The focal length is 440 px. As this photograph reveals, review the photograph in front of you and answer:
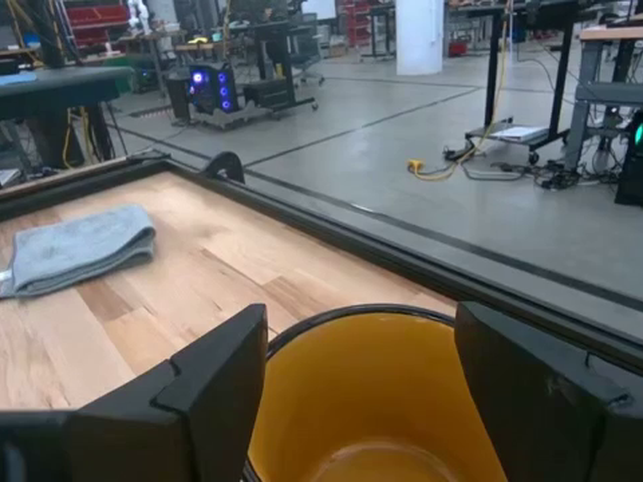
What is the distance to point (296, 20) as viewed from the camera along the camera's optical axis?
462.5 centimetres

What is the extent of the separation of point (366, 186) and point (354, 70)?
3635 millimetres

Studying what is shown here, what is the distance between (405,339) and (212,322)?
213mm

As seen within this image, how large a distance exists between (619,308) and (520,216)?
33.15 inches

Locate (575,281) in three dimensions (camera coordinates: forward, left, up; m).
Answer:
(1.759, -1.033, -0.166)

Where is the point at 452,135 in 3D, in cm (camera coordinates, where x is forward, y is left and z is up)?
(363.2, -109.2, 87.8)

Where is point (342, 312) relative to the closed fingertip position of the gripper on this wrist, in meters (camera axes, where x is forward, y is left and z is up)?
(0.099, 0.000, -0.015)

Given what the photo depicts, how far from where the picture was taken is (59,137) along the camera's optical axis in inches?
129.80

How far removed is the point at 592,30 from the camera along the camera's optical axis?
7.480 feet

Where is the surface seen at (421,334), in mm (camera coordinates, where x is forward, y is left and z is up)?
(200, -46, -43)

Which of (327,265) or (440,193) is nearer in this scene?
(327,265)

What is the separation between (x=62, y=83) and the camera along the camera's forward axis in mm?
972

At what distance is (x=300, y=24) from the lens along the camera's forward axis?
15.250 feet

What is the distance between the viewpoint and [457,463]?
21.9 centimetres

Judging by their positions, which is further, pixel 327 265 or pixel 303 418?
pixel 327 265

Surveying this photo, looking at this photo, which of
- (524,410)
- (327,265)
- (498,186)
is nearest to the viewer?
(524,410)

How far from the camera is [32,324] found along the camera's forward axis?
0.39 m

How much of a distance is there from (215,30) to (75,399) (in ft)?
16.69

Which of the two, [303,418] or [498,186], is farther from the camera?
[498,186]

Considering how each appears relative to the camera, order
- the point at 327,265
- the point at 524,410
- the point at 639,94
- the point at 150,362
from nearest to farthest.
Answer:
1. the point at 524,410
2. the point at 150,362
3. the point at 327,265
4. the point at 639,94

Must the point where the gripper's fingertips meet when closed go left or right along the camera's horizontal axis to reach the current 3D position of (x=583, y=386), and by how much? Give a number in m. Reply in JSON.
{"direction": "right", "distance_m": 0.028}

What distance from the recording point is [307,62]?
16.102 ft

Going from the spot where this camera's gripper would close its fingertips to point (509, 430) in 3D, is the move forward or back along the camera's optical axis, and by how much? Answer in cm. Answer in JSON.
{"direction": "back", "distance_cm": 2.7}

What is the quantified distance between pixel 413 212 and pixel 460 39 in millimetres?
4451

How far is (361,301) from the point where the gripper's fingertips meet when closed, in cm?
26.8

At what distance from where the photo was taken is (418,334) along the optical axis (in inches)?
7.92

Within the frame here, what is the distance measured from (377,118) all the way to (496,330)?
442.4 centimetres
